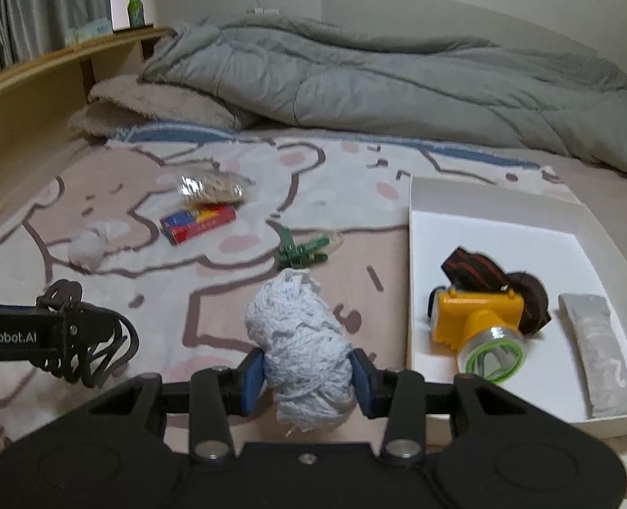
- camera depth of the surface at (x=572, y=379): 7.9 in
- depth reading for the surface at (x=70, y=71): 30.7 in
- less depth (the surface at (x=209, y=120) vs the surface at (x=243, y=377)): The surface at (x=243, y=377)
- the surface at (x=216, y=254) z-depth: 13.9 in
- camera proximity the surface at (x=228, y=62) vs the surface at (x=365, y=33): The surface at (x=228, y=62)
